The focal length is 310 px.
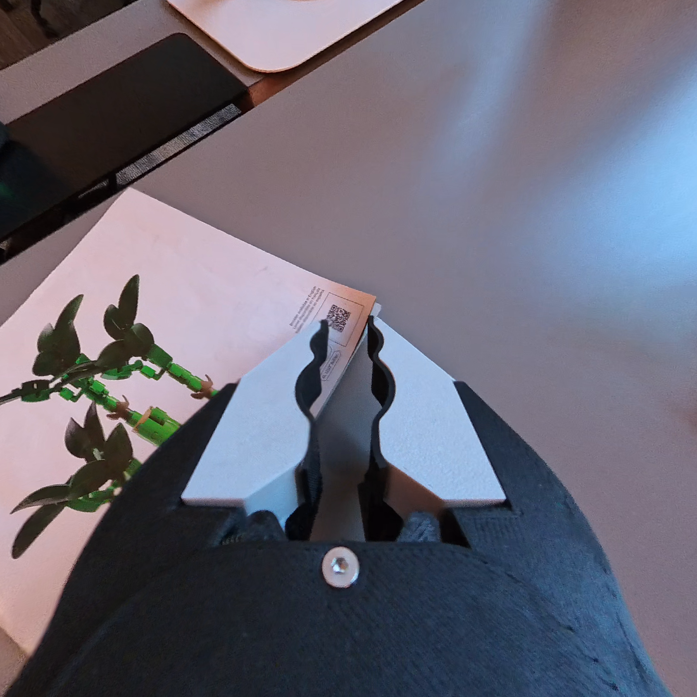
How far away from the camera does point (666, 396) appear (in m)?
0.141

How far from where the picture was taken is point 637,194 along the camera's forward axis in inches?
6.90

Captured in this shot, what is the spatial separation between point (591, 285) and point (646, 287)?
2.7 centimetres

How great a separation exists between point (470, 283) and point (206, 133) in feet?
0.679

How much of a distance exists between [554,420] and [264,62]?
0.296 meters

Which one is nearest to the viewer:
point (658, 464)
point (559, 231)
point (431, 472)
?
point (431, 472)

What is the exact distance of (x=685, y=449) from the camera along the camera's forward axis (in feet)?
0.437

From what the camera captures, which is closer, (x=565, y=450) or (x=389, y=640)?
(x=389, y=640)

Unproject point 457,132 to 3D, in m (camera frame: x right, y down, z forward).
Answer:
(0.069, -0.137, 0.198)

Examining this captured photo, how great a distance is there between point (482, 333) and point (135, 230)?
0.207 m

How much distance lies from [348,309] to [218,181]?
4.81 inches

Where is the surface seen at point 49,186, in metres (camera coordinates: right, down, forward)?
(-0.194, -0.105, 0.204)

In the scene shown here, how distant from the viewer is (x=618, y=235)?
0.168 m

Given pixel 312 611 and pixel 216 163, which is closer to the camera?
pixel 312 611

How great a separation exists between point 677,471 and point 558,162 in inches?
6.80

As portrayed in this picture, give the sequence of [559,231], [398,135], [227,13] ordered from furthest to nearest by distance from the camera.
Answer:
1. [227,13]
2. [398,135]
3. [559,231]

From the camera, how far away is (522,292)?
0.529 feet

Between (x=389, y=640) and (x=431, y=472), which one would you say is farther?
(x=431, y=472)

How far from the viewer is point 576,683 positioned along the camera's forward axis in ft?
0.127

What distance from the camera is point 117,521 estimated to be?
0.061 metres

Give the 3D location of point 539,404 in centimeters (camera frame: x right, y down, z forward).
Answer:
(8.8, 2.6, 14.3)

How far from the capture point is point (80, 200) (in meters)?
0.206

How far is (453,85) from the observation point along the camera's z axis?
0.212 metres
